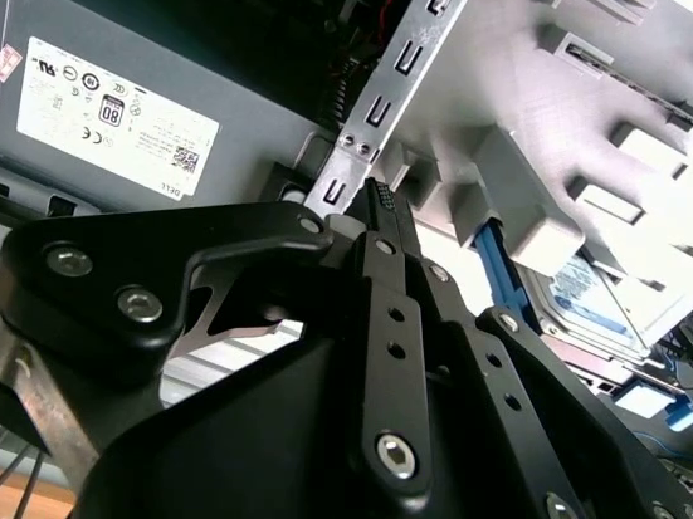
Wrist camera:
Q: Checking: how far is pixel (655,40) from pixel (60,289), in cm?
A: 37.3 cm.
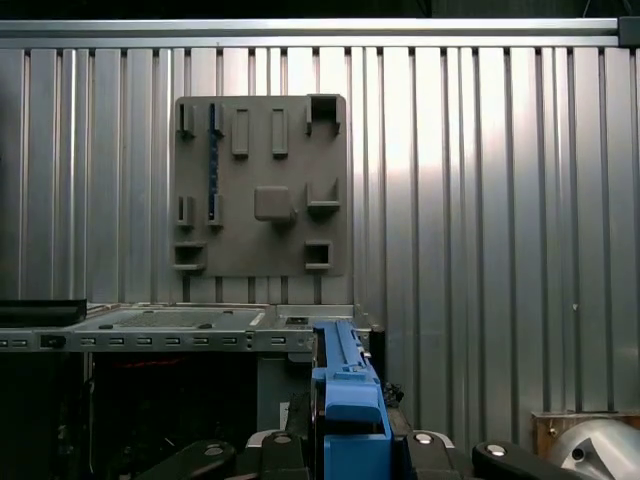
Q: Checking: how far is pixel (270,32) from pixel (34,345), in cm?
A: 42.1 cm.
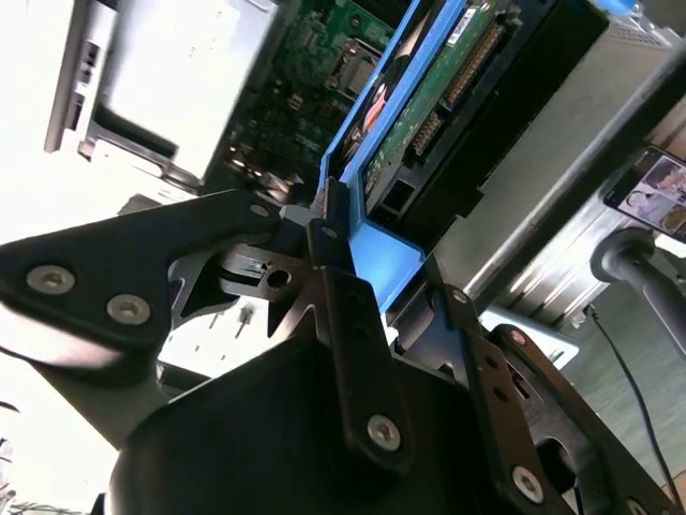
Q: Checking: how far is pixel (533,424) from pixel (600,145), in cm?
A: 26.9 cm.
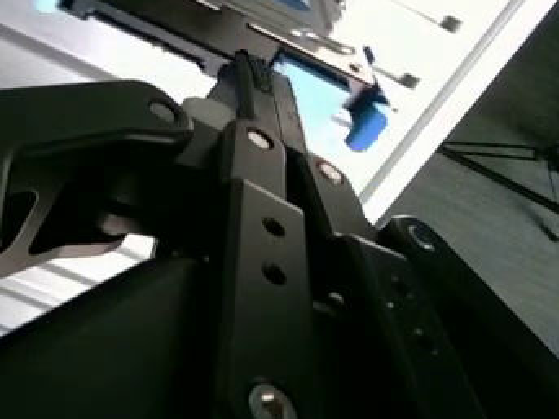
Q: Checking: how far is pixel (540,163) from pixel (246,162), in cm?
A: 135.4 cm.
